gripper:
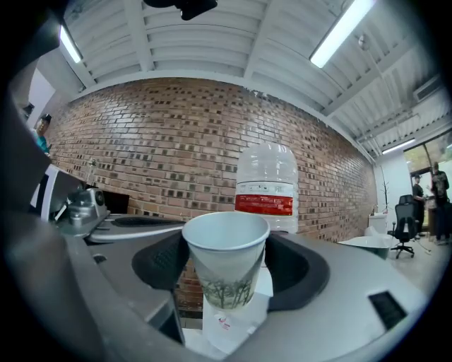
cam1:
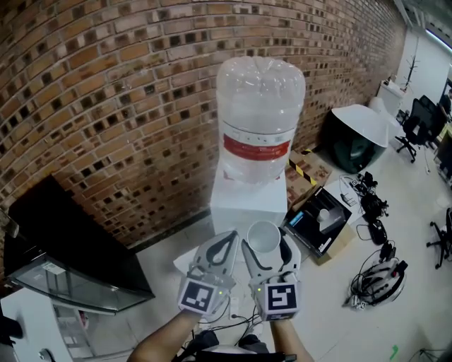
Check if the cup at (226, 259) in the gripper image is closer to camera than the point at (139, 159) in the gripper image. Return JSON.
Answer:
{"estimate": true}
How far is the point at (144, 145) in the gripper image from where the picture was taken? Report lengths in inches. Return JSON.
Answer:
{"estimate_in": 27.3}
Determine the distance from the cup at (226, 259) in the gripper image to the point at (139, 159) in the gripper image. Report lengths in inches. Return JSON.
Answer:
{"estimate_in": 36.2}
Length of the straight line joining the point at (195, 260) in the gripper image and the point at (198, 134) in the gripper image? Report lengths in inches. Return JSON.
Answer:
{"estimate_in": 33.9}
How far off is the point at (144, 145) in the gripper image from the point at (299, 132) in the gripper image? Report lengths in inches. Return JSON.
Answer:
{"estimate_in": 60.7}
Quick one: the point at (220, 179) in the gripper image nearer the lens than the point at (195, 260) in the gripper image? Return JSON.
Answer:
{"estimate": false}
